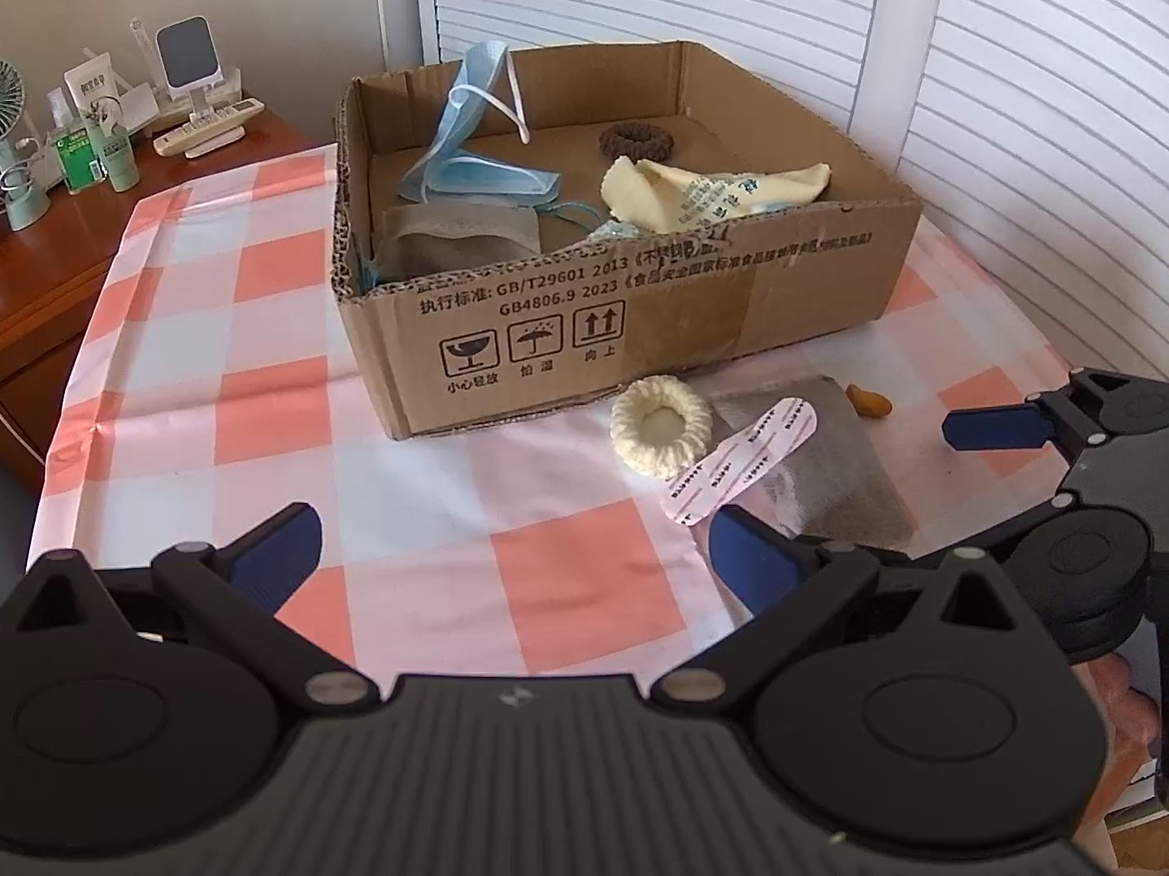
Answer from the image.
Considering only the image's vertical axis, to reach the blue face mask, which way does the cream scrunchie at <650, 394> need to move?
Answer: up
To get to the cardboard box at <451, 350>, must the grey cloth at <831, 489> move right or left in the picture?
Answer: left
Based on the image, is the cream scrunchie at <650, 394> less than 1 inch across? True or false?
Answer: false
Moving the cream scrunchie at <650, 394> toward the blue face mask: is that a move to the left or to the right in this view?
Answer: left
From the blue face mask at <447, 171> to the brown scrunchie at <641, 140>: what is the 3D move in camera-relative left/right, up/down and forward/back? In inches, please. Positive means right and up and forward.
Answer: 4.8, 1.6, 2.0
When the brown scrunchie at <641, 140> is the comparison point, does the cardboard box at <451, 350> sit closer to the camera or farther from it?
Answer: closer
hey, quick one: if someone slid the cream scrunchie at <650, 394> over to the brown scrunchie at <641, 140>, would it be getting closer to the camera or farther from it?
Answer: farther
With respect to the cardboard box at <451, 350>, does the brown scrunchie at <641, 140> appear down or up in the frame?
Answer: up
